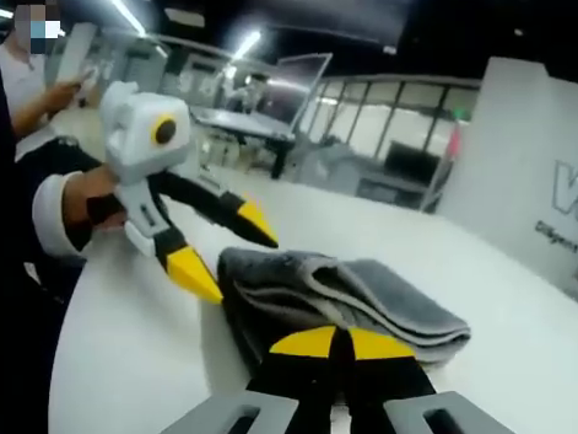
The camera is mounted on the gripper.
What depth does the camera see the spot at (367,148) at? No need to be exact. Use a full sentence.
The distance between the lens and the spot at (367,148) is 450 centimeters.
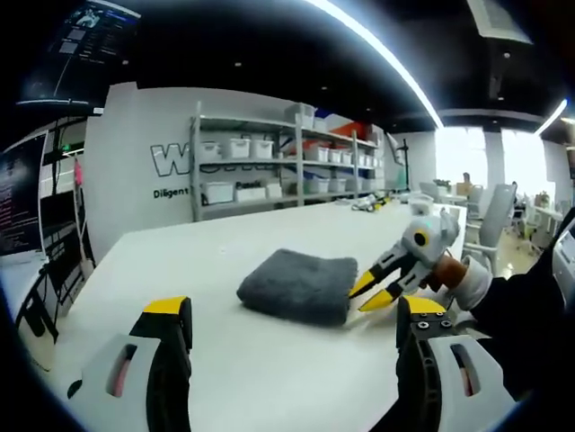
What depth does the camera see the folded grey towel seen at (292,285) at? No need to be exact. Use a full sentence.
The distance between the lens and the folded grey towel seen at (292,285) is 31 centimeters.
